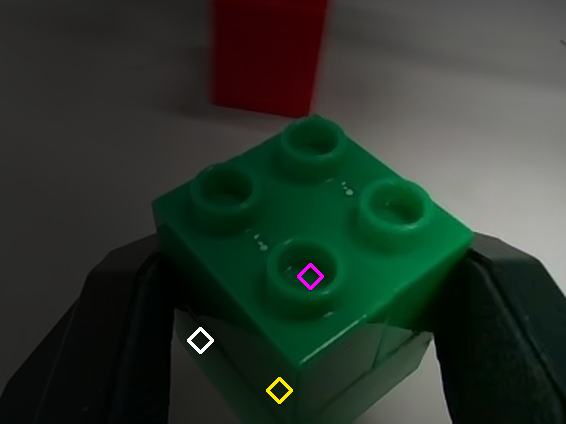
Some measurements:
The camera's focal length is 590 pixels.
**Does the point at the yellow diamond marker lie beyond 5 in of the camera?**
nope

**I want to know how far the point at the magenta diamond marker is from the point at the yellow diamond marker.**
about 0.6 in

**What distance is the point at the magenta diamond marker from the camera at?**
about 3.1 in

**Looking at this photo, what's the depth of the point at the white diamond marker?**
about 3.8 in

